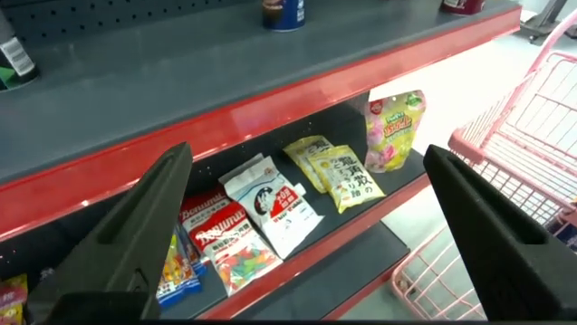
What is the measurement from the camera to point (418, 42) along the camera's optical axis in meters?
0.415

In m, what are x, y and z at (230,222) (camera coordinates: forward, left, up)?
(0.630, 0.123, -0.127)

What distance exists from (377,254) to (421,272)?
0.178 m

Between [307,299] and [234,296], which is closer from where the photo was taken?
[234,296]

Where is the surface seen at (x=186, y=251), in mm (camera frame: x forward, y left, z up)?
(614, 212, -184)

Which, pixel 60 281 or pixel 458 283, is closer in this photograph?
pixel 60 281

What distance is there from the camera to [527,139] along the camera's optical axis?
2.773 feet

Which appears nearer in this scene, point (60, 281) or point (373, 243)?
point (60, 281)

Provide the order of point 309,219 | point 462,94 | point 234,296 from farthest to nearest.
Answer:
point 462,94
point 309,219
point 234,296

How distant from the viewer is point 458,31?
0.453m

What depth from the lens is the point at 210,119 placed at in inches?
11.63

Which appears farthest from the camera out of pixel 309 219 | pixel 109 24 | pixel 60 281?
pixel 309 219

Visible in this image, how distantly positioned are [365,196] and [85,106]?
0.584m

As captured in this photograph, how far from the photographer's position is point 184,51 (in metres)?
0.408

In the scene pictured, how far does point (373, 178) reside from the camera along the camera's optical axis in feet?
2.537

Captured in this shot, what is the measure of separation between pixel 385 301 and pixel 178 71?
3.242 feet

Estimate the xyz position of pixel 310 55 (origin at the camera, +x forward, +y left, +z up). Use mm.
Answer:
(373, -27, 132)

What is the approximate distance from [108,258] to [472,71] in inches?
105.53

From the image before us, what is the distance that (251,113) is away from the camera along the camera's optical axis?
0.316m

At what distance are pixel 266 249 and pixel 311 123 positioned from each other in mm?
390

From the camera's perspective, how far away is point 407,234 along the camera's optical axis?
1.128m

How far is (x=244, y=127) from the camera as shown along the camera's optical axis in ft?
1.040

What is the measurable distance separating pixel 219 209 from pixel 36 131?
0.413 metres
